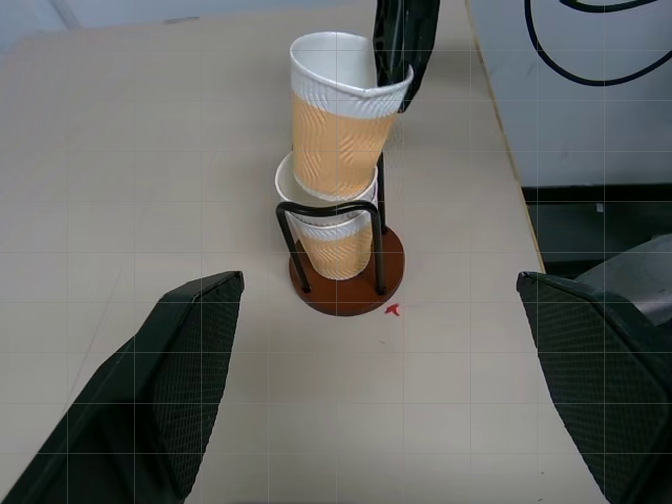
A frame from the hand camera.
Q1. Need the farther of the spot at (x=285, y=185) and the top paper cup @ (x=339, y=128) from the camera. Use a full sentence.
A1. Between the spot at (x=285, y=185) and the top paper cup @ (x=339, y=128), the object deeper in the scene is the spot at (x=285, y=185).

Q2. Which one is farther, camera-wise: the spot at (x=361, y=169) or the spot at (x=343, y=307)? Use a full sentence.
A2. Seen from the camera, of the spot at (x=361, y=169) and the spot at (x=343, y=307) the further one is the spot at (x=343, y=307).

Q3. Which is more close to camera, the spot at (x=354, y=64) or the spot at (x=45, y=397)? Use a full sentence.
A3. Comparing the spot at (x=354, y=64) with the spot at (x=45, y=397), the nearer to the camera is the spot at (x=354, y=64).

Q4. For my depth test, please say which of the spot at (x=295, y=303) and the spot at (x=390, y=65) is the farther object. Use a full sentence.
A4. Comparing how far the spot at (x=295, y=303) and the spot at (x=390, y=65) are from the camera, the farther is the spot at (x=295, y=303).

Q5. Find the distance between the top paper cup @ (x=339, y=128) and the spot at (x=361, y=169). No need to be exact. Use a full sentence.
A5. distance from the top paper cup @ (x=339, y=128) to the spot at (x=361, y=169) is roughly 34 mm

